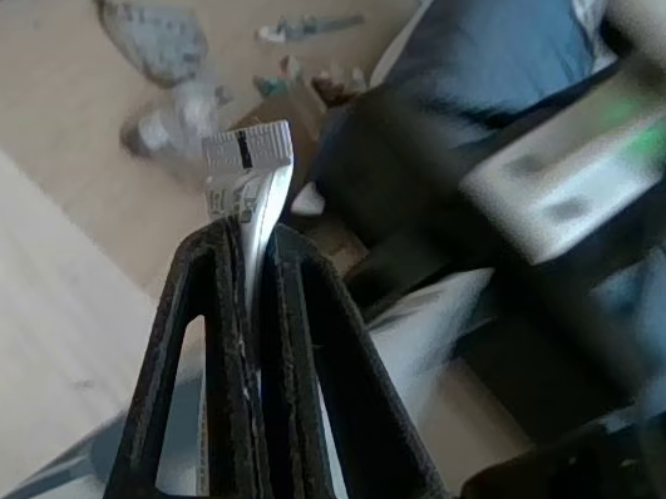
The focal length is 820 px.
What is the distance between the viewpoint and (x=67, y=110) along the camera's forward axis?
61.21 inches

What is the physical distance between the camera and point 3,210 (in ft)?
1.18

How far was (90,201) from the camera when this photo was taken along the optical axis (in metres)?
1.49

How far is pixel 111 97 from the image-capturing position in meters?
1.68

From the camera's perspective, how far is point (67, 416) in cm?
33.6

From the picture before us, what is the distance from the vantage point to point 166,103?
170.7 cm

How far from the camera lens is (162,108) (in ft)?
5.49

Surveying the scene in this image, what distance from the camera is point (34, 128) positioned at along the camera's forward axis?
4.821 feet

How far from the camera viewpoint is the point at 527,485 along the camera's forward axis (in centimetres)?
56.1

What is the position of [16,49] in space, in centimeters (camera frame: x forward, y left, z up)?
(153.3, 62.3, 39.9)
